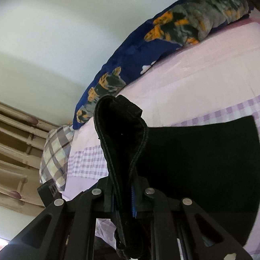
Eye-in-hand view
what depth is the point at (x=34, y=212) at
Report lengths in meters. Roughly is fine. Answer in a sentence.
The estimated depth of the point at (x=34, y=212) from the camera is 0.71 m.
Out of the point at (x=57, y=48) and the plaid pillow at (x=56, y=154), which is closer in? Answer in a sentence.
Comparing the point at (x=57, y=48) and the plaid pillow at (x=56, y=154), the smaller distance from the camera belongs to the point at (x=57, y=48).
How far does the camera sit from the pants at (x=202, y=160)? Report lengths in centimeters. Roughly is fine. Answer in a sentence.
Along the camera's viewing axis, the pants at (x=202, y=160) is 18 cm out.
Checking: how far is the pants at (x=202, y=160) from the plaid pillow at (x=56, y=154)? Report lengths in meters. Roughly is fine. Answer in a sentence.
The estimated distance from the plaid pillow at (x=56, y=154) to the pants at (x=202, y=160) is 0.86 m.
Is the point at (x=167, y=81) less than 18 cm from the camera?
Nope
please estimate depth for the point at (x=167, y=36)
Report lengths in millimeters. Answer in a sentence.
The distance from the camera to the point at (x=167, y=36) is 263 mm.
